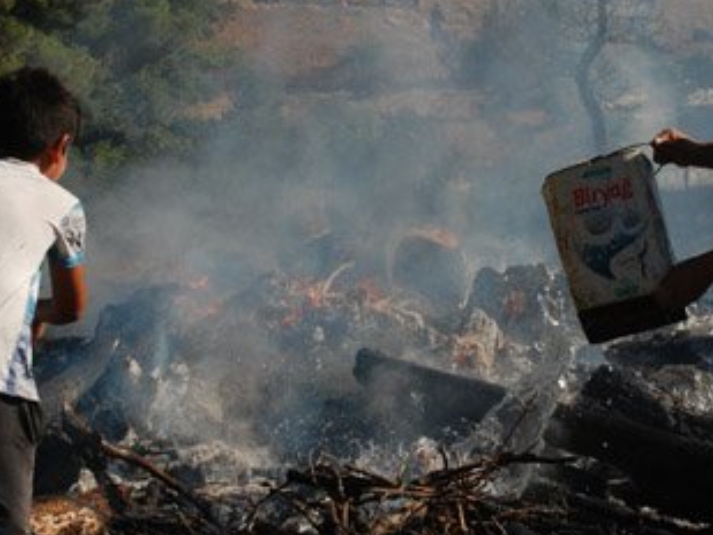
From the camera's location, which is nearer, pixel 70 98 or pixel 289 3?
pixel 70 98

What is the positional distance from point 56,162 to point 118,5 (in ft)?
41.2

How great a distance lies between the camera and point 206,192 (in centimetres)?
1759

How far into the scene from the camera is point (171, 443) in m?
7.28

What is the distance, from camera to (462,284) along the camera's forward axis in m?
11.4

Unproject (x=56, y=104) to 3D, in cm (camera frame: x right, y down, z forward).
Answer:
(-88, -48, 370)

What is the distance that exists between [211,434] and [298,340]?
149 cm

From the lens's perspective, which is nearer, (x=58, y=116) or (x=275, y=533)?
(x=58, y=116)

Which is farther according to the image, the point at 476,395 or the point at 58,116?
the point at 476,395

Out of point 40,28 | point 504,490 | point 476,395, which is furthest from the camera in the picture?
point 40,28

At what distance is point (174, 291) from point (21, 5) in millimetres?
6212

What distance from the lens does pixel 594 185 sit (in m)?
3.94

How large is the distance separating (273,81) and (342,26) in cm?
427

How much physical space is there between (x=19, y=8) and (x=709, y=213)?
9.32 meters

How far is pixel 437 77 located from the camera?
83.4 ft

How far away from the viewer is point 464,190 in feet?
59.5

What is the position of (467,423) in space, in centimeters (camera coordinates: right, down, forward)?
(66, 93, 723)

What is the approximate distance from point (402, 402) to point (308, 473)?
305 cm

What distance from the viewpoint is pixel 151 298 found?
8.89 m

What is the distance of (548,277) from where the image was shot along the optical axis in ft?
33.4

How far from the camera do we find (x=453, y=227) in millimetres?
16325

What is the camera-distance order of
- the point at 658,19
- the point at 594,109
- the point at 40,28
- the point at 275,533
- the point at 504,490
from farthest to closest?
the point at 658,19, the point at 594,109, the point at 40,28, the point at 504,490, the point at 275,533

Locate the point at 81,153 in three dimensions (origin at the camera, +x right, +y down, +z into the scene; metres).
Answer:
(-3.49, -1.46, 15.93)
